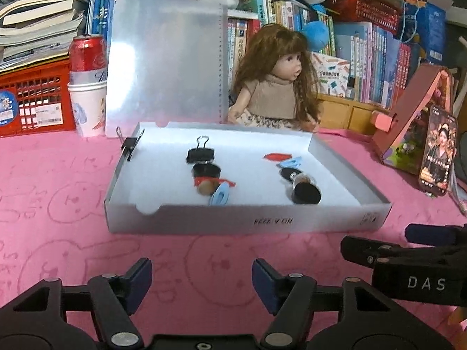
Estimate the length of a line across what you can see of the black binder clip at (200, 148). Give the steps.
Actual span ≈ 3.2 cm
Endpoints: (188, 150), (211, 148)
Span in pixels = √((211 − 188)² + (150 − 148)²) = 23 px
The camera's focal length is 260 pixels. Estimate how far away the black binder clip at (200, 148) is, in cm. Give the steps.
Depth = focal length × actual span ÷ span in pixels = 260 × 3.2 ÷ 23 = 36.2 cm
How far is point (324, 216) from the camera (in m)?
0.237
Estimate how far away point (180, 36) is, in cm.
42.8
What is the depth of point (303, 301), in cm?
7.8
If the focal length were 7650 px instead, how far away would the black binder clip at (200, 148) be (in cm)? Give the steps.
Depth = focal length × actual span ÷ span in pixels = 7650 × 3.2 ÷ 23 = 1064.3 cm
